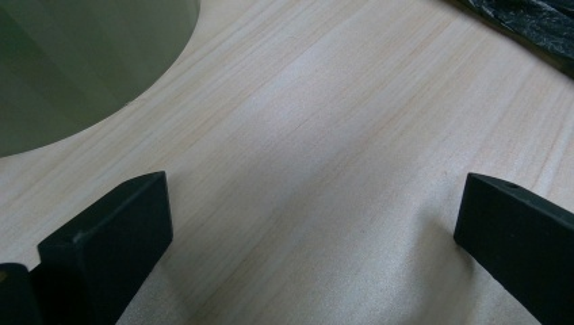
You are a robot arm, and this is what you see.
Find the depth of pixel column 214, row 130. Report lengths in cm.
About 12 cm.

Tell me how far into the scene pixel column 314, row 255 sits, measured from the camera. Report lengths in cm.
Estimated at 10 cm.

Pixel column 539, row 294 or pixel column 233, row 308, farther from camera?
Pixel column 233, row 308, it's more distant.

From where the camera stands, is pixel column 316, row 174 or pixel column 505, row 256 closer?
Should be pixel column 505, row 256.

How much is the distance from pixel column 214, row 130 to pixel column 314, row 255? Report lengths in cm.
About 6 cm apart.

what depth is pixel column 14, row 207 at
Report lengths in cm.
Roughly 10 cm.

